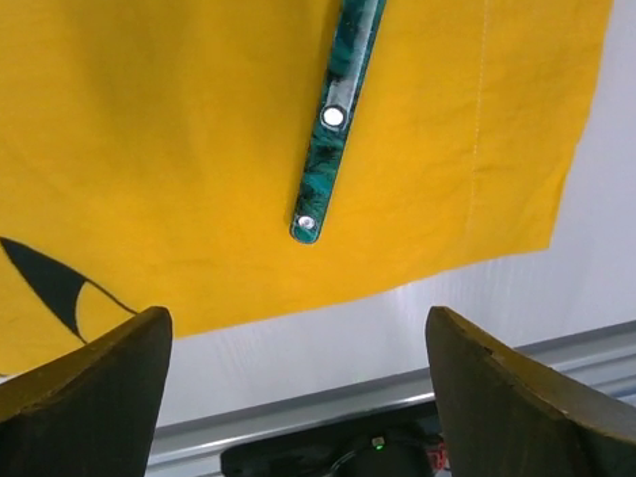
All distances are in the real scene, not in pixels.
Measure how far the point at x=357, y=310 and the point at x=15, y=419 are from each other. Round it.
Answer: About 20 cm.
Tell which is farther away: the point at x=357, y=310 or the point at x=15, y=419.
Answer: The point at x=357, y=310.
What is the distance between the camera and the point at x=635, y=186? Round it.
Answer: About 23 cm.
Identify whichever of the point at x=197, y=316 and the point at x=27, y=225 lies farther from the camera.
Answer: The point at x=197, y=316.
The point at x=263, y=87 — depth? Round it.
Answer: About 17 cm.
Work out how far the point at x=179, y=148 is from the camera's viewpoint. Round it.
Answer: About 18 cm.
